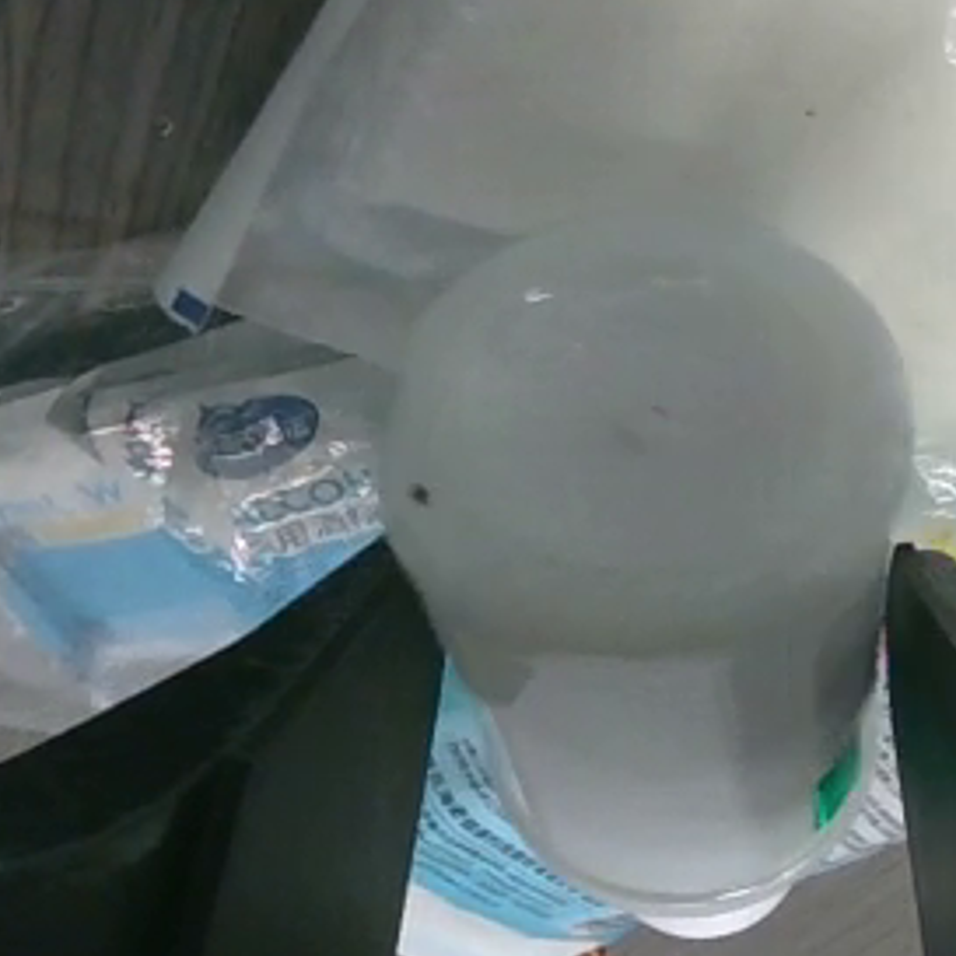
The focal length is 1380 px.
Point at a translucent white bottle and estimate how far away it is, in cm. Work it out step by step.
Pixel: (646, 435)
Opposite edges: (384, 516), (884, 603)
Span in pixels = √((884 − 384)² + (603 − 516)²) = 508 px
Physical span ≈ 4.4 cm
Depth = focal length × physical span / span in pixels = 1380 × 4.4 / 508 = 12.0 cm
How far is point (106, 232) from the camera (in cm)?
14.4
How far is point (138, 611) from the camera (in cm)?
17.6
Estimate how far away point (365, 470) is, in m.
0.153
